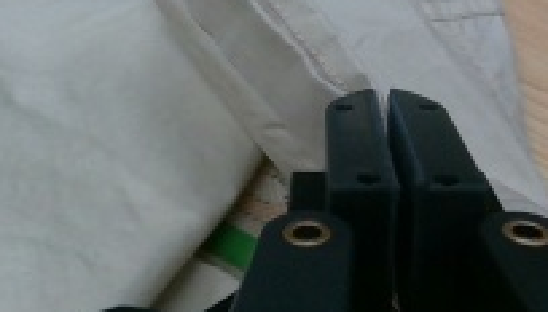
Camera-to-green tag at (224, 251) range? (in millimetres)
139 mm
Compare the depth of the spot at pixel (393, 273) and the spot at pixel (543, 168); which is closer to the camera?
The spot at pixel (393, 273)
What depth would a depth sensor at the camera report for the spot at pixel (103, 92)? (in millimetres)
167 mm
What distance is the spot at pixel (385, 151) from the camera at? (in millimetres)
87 mm
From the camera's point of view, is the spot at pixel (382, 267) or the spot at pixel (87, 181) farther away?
The spot at pixel (87, 181)
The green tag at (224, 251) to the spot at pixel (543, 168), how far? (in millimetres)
95 mm
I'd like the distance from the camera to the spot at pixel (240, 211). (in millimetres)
146 mm
